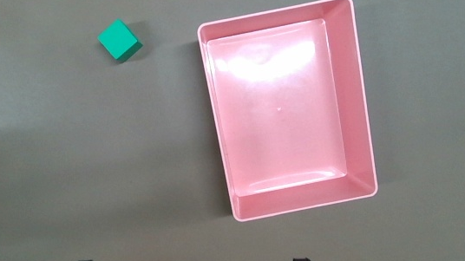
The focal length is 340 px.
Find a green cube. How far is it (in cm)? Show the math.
Position in the image: (116, 38)
Endpoints: (107, 27), (131, 54)
Size in pixels = sqrt((131 - 107)^2 + (54 - 27)^2) = 36 px
Actual size: about 5.8 cm
Distance = focal length * actual size / size in pixels = 340 * 5.8 / 36 = 54.8 cm
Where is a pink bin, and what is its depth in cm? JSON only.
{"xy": [282, 67], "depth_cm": 61.2}
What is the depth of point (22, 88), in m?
0.62
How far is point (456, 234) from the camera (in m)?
0.66
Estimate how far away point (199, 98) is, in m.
0.62
